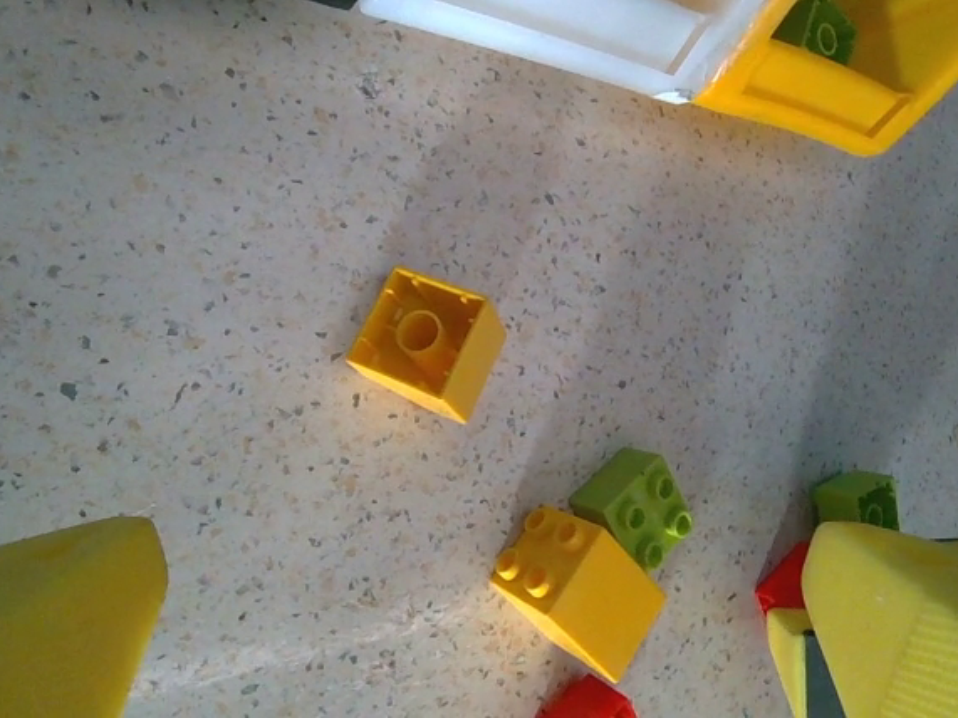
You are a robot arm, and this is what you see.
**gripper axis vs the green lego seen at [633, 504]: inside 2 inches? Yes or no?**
No.

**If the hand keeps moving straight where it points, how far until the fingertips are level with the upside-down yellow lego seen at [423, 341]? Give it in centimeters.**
Around 9.4 centimeters.

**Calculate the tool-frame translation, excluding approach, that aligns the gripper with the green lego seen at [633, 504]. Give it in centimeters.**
5.0 centimeters right, 8.1 centimeters down.

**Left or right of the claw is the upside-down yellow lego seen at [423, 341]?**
Left.

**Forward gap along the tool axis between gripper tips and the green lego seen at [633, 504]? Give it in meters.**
Around 0.098 meters.

